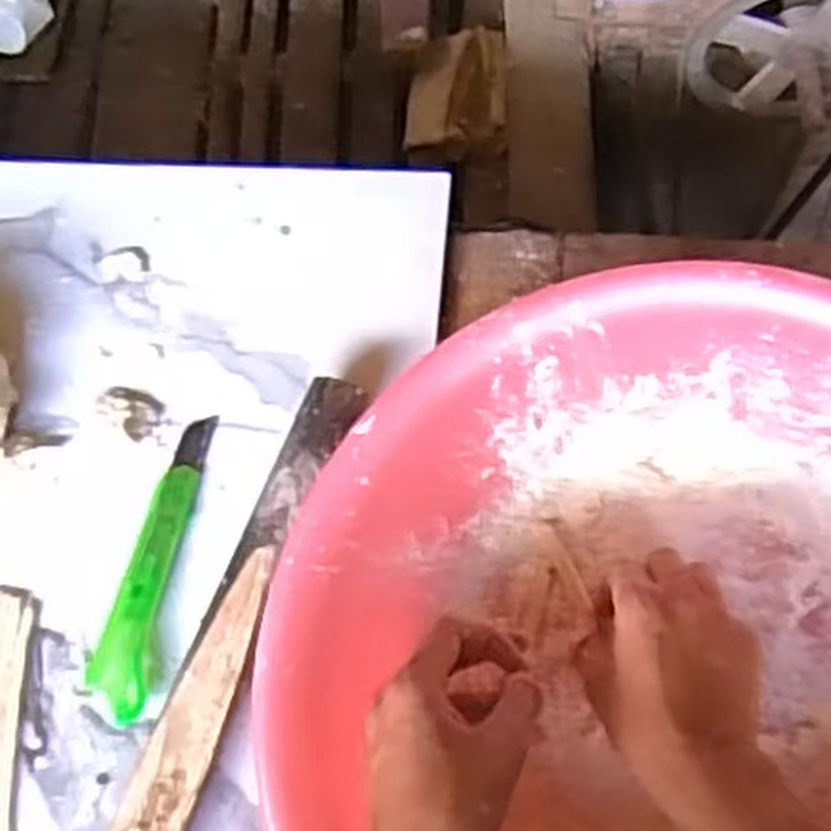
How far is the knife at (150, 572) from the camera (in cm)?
62.5
